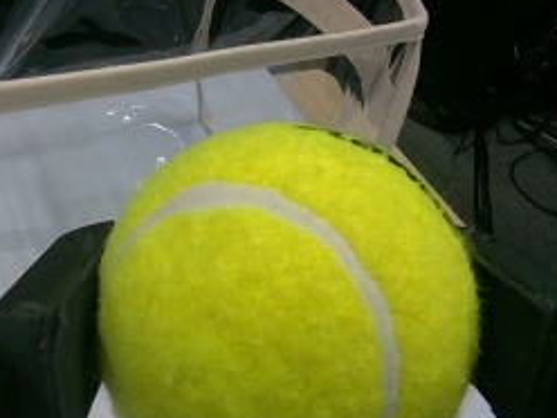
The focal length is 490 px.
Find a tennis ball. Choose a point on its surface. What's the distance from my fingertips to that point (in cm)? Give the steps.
Where the fingertips would meet: at (273, 254), depth ≈ 11.2 cm
Tennis ball: at (290, 293), depth ≈ 6.3 cm
Ahead = object depth - fingertip depth = 6.3 - 11.2 = -4.9 cm
Right of the fingertips ≈ -0.2 cm
Down from the fingertips ≈ 0.2 cm
Straight-line distance = √(ahead² + right² + down²) = √((-4.9)² + (-0.2)² + 0.2²) = 4.9 cm
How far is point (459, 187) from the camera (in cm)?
144.9
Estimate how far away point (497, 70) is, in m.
1.486
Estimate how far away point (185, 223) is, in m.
0.069
